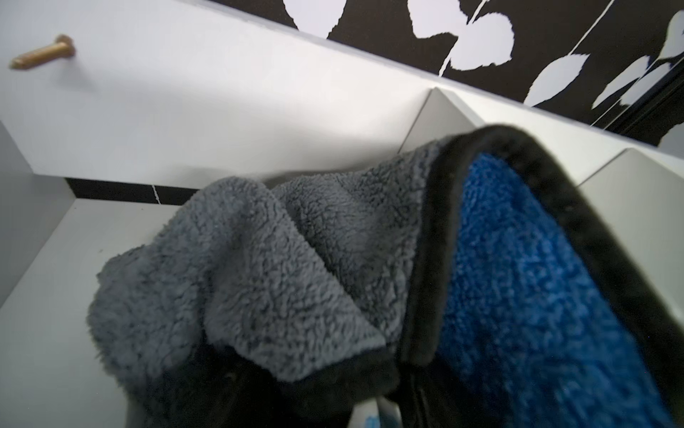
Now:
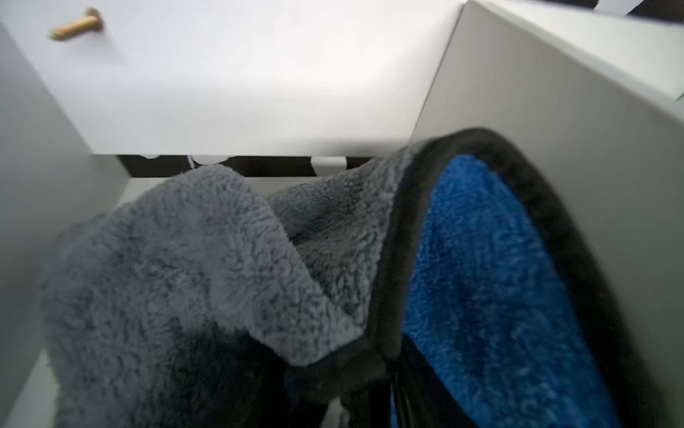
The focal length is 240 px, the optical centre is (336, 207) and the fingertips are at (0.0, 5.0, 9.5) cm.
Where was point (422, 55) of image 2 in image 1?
[394, 123]
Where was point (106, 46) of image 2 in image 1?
[76, 74]
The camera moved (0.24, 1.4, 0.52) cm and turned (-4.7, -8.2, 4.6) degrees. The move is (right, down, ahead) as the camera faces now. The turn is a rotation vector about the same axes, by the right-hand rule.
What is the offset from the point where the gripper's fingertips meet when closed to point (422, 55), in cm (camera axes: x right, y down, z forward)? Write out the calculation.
In image 1: (394, 123)
Lens distortion: small, but non-square pixels can throw off triangulation
Depth: about 11.4 cm
Right of the camera: about 4.1 cm
Down from the camera: about -6.8 cm
Offset = (right, down, depth) - fingertips = (4.1, -6.8, 11.4) - (0.0, 5.0, 9.5) = (4.1, -11.8, 1.9) cm
Would the fingertips close on that exact spot? no
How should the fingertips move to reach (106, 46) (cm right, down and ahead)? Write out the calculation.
In image 1: (76, 74)
Lens distortion: small
With the camera's turn undone = (76, 74) rotated by (4.7, 8.2, -4.6) degrees = (123, 86)
Disparity in y = 86 - 46 = 40 px
Pixels from centre = 86 - 207 = -121 px
Depth = (focal length * move down - pixels from centre * move ahead) / disparity = (240 * 1.4 - (-121) * 0.52) / 40 = (336 - (-62.92)) / 40 = 398.92 / 40 = 10.0 cm
Right of the camera: about -9.6 cm
Down from the camera: about -6.3 cm
Offset = (right, down, depth) - fingertips = (-9.6, -6.3, 10.0) - (0.0, 5.0, 9.5) = (-9.6, -11.3, 0.5) cm
Would the fingertips close on that exact spot? no
